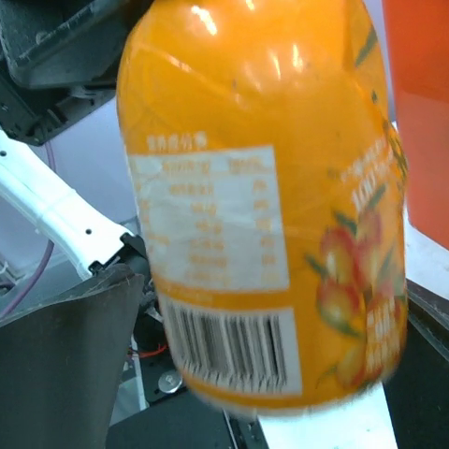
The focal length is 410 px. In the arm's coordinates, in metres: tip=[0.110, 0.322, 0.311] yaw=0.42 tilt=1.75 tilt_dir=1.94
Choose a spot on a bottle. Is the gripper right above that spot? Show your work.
Bottle: pixel (267, 167)
Spot straight below the gripper: (249, 273)
Error right in the image ≈ 0.024 m
Error up in the image ≈ -0.047 m, after correcting for the viewing angle (in raw pixels, the point is above the landing spot)
Image right, in the arm's axes = (cos(yaw), sin(yaw)) = (cos(0.42), sin(0.42)) = (0.913, 0.408)
Image up, in the arm's axes = (-sin(yaw), cos(yaw)) = (-0.408, 0.913)
Move = error right · image right + error up · image up = 0.024 · (0.913, 0.408) + (-0.047) · (-0.408, 0.913) = (0.041, -0.033) m
Goal = tip + move = (0.110, 0.322) + (0.041, -0.033) = (0.151, 0.289) m
Length of the move = √(0.041² + (-0.033)²) = 0.053 m
Lined up (within 0.02 m)? 0.053 ≥ 0.02, so no
